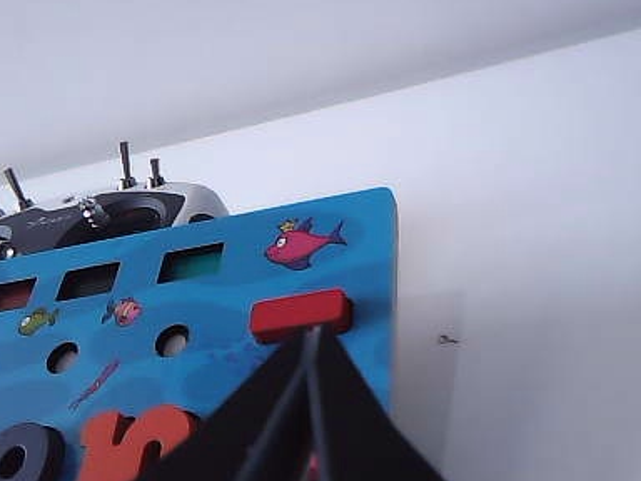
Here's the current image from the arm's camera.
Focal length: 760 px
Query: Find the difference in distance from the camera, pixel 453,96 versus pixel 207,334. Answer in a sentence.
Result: Pixel 453,96 sits 256 mm further back.
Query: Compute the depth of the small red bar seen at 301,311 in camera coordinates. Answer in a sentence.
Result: Its depth is about 246 mm.
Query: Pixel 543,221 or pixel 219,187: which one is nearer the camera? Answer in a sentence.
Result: Pixel 543,221 is the nearer one.
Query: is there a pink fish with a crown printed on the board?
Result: yes, there's a pink fish wearing a small crown near the top right corner of the board.
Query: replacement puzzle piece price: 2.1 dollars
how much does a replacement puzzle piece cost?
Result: 2.1 dollars
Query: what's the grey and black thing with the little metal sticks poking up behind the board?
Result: it looks like a radio remote controller.
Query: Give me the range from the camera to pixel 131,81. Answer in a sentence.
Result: It's 617 mm away.
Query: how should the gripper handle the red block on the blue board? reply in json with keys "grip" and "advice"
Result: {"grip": "pinch two opposite sides", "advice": "hold it firmly and lift straight away from the board without scraping the surface"}
